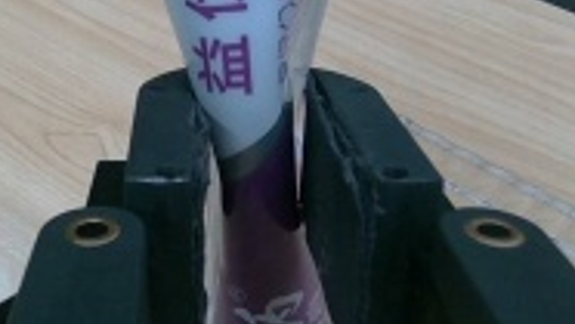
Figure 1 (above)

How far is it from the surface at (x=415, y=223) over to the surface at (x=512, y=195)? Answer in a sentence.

My estimate is 19.3cm.

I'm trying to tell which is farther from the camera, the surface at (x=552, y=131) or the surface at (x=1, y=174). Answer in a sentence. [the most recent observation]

The surface at (x=552, y=131) is more distant.

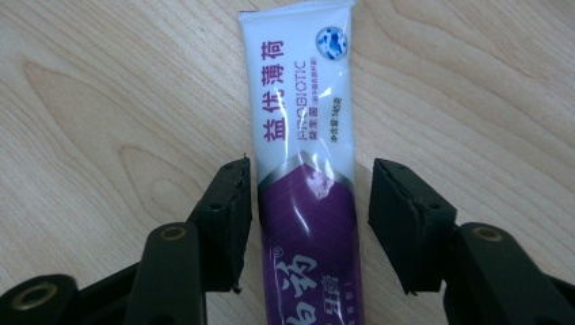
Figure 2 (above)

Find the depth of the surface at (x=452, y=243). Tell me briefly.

Estimated at 6.8cm.

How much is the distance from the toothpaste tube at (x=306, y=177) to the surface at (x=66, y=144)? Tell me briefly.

About 10.3cm apart.

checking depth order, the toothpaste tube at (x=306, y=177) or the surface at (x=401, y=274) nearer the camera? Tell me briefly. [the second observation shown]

The surface at (x=401, y=274), I think.

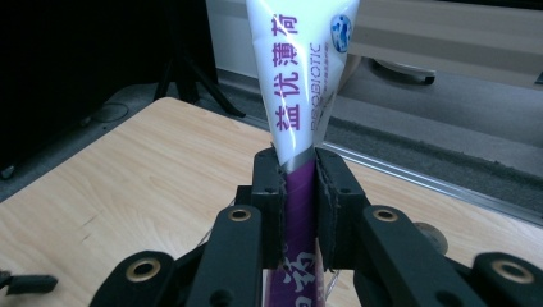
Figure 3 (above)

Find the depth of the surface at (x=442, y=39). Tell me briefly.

108.6cm.

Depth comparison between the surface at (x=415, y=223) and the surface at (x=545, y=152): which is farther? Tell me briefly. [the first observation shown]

The surface at (x=545, y=152), I'd say.

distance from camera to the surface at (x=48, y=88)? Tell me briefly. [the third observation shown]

125.3cm or so.

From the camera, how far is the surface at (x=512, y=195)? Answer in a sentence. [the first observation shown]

I'd say 26.1cm.

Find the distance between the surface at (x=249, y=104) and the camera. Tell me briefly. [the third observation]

Roughly 163.7cm.

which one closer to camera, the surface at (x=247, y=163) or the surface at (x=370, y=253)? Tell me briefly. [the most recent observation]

The surface at (x=370, y=253), I think.

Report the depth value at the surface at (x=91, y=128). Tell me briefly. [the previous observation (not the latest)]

About 12.3cm from the camera.

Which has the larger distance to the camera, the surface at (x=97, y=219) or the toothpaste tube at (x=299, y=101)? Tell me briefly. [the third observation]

Probably the surface at (x=97, y=219).

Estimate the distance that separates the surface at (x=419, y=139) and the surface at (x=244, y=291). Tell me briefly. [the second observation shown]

Somewhere around 9.3cm.

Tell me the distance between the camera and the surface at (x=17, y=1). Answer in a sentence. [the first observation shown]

The depth is 27.8cm.

